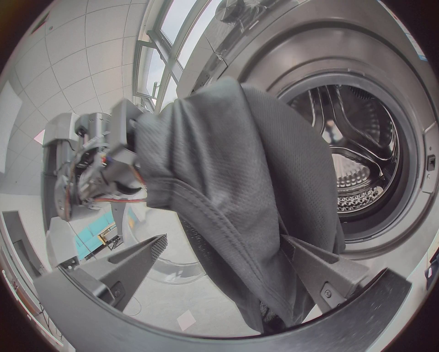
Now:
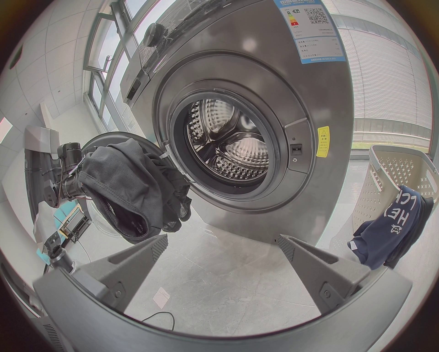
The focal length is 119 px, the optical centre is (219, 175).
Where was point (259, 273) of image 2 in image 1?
out of view
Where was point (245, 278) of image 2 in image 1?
out of view
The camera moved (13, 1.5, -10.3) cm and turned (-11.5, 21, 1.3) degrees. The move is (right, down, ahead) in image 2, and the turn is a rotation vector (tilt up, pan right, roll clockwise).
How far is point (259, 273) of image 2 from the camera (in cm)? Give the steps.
Same point in image 1: out of view, so can't triangulate
Estimated depth ≈ 38.5 cm
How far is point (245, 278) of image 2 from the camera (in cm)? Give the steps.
Same point in image 1: out of view, so can't triangulate
Estimated depth ≈ 39.1 cm
